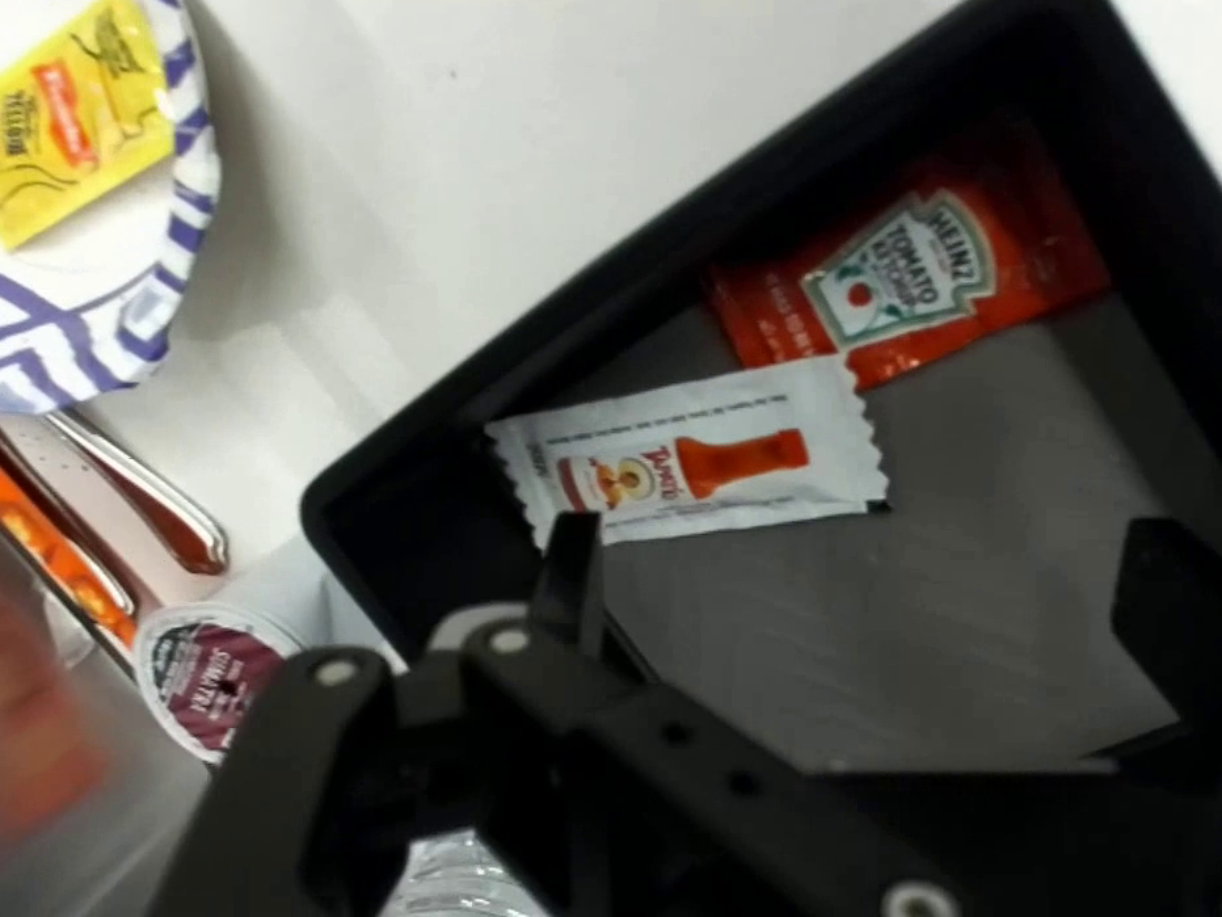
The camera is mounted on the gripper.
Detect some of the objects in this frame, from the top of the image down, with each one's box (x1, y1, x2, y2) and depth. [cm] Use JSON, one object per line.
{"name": "red ketchup packet", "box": [708, 115, 1109, 388], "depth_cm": 18.1}
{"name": "white hot sauce packet", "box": [485, 357, 888, 548], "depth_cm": 20.6}
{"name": "silver metal utensil", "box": [43, 409, 228, 575], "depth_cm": 27.0}

